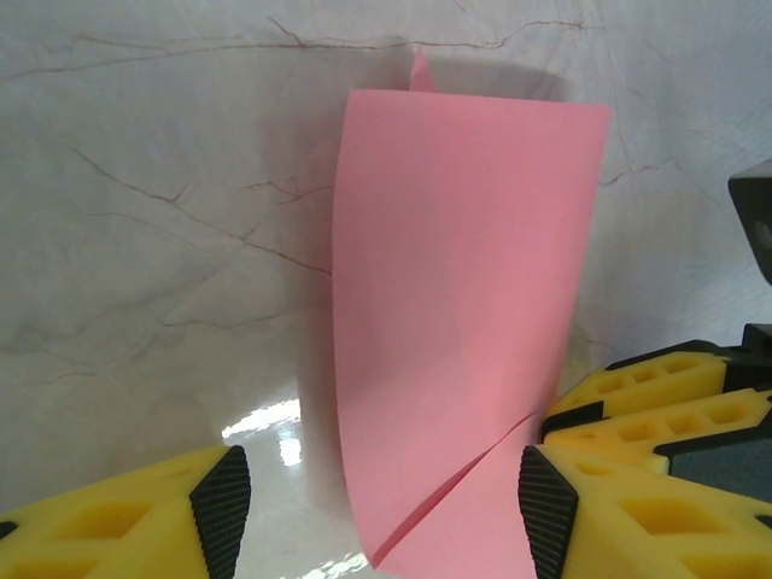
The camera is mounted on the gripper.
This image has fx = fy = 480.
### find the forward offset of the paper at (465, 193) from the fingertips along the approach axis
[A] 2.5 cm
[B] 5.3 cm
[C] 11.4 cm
[B] 5.3 cm

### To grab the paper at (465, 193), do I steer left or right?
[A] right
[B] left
[A] right

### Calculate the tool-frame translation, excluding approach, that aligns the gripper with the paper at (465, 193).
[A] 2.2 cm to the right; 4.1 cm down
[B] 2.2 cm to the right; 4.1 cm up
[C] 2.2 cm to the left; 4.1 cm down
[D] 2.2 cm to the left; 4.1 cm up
[B] 2.2 cm to the right; 4.1 cm up

